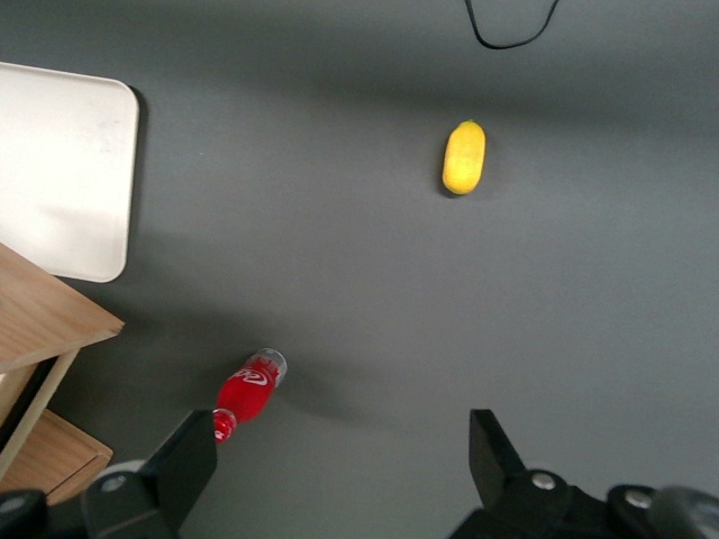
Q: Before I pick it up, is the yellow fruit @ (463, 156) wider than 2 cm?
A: yes
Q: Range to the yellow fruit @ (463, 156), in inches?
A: 20.2 in
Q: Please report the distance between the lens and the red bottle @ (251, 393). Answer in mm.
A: 480 mm
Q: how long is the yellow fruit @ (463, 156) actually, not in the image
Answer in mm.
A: 90 mm
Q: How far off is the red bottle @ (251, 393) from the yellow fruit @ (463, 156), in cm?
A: 36.6 cm
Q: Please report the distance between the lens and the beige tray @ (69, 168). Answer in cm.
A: 57.9 cm
